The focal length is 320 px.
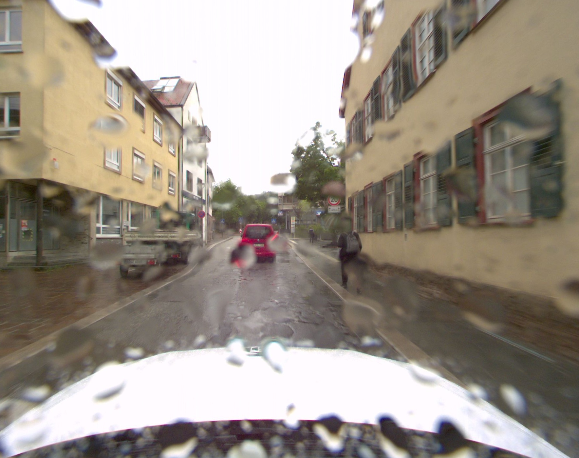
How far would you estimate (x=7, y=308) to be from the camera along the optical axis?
371 centimetres

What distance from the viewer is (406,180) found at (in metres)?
7.92

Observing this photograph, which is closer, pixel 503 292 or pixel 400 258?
pixel 503 292

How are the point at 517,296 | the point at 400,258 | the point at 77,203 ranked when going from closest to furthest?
the point at 517,296 < the point at 400,258 < the point at 77,203

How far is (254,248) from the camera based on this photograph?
14.4 metres

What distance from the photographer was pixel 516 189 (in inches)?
188

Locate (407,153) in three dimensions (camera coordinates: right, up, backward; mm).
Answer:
(2773, 1789, -8044)

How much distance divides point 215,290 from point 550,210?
6.29m

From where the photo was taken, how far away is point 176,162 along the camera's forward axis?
85.7ft

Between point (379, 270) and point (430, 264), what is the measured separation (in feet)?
10.3

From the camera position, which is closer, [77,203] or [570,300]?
[570,300]

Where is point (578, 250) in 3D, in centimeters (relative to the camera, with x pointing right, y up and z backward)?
(302, -22, -376)

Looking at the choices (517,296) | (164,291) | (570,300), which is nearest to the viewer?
(570,300)

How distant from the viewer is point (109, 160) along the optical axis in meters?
15.4

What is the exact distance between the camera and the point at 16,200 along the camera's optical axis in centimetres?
1126

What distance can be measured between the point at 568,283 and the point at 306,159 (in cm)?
1945

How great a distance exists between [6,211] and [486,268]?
18329 mm

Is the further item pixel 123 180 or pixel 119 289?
pixel 123 180

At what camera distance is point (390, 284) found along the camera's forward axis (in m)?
8.69

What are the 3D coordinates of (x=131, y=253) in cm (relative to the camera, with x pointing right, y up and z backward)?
(-466, -70, -879)

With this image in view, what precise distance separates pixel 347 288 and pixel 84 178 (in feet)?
40.4

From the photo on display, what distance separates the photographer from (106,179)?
15141 millimetres

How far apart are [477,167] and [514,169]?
0.61 metres
